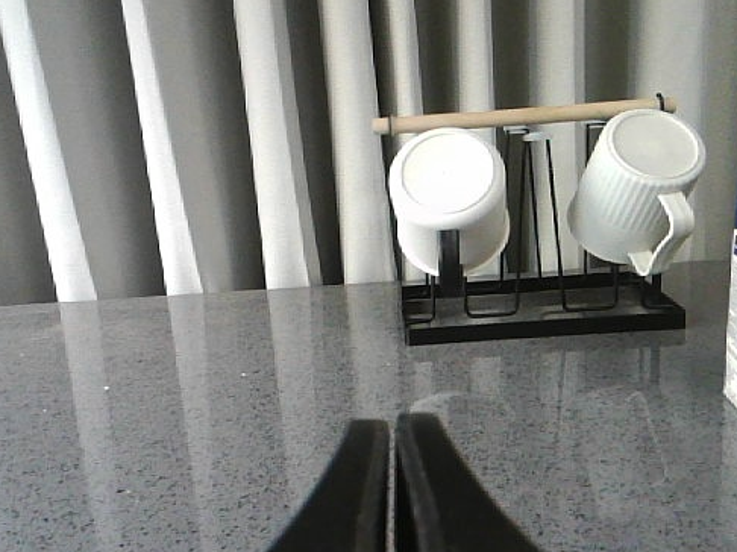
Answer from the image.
From this photo, how wide is the cup near (630, 214)? No need to be exact.
=> Somewhere near 0.08 metres.
Figure out the length of the cup near (630, 214). No need to be exact.
=> Around 0.12 metres, longest side.
What's the distance from my viewpoint to the cup near (630, 214)? No need to be exact.
=> It's 0.55 metres away.
